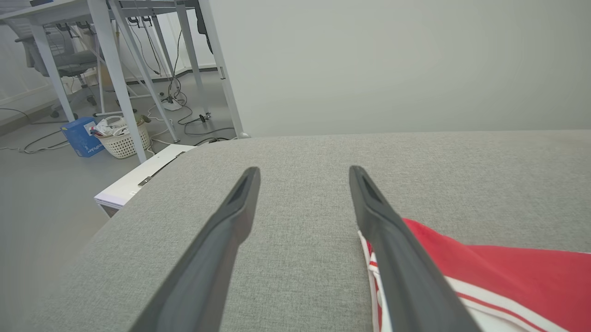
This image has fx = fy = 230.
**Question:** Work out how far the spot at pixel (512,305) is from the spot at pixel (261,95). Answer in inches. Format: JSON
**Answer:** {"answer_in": 25.7}

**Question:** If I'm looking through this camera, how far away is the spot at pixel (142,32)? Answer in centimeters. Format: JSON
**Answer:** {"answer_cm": 213.3}

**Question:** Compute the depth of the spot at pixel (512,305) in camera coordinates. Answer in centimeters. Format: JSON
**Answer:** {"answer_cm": 15.2}

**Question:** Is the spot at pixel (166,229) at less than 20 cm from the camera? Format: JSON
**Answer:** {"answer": false}

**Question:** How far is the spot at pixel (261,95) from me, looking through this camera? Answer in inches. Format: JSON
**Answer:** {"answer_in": 26.4}

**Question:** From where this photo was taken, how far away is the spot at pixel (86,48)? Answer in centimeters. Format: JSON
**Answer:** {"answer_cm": 199.3}

